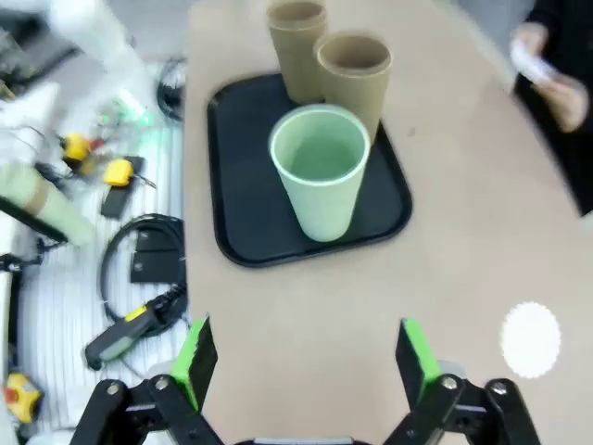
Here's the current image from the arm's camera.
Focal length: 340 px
Of pixel (248, 167) and pixel (531, 319), the one sitting further away is pixel (248, 167).
The camera is separated from pixel (240, 230) by 44.2 cm.
In this photo, of pixel (401, 242) and pixel (45, 209), the more distant one is pixel (45, 209).
From pixel (240, 230) to pixel (106, 326) it is 36.1 cm.
